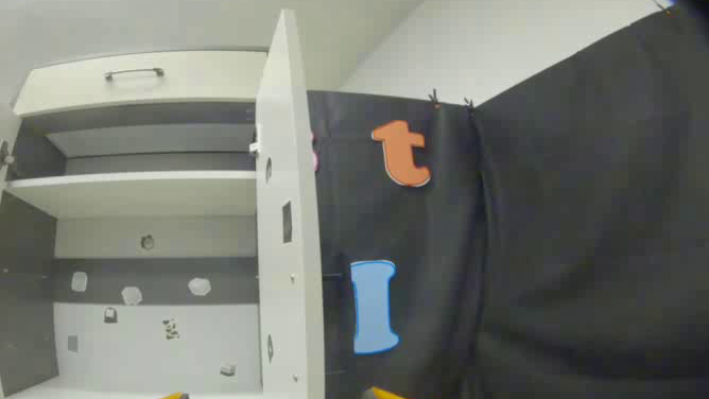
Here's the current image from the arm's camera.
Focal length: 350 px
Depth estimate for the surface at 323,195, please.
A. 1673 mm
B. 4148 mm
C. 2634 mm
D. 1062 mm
D
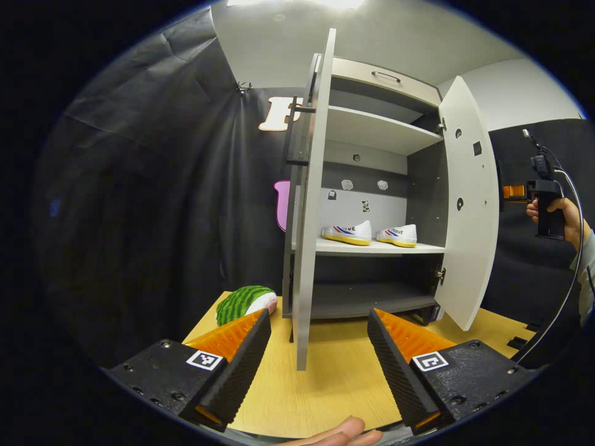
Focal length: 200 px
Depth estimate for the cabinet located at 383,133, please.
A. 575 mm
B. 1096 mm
A
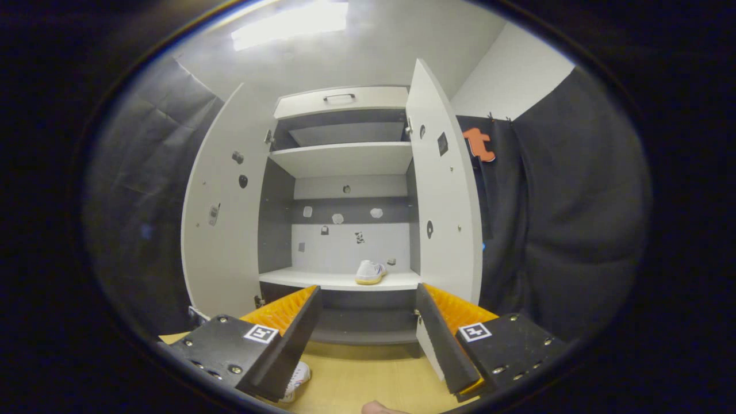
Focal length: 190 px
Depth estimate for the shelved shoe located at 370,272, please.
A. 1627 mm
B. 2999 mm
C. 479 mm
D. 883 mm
C
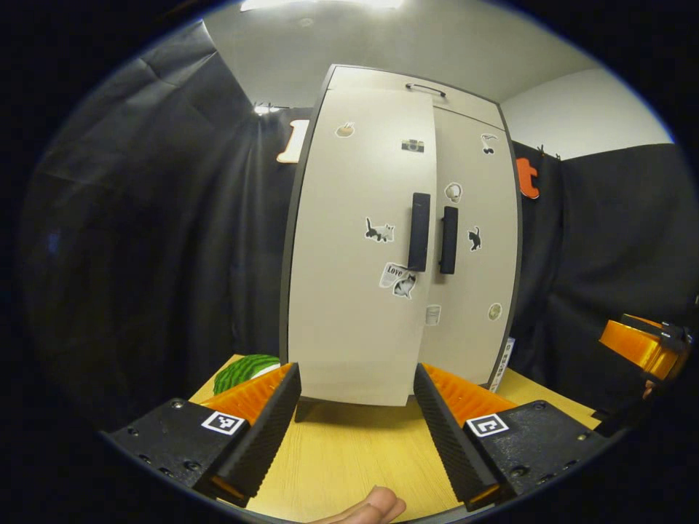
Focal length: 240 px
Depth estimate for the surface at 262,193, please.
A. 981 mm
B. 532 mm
A
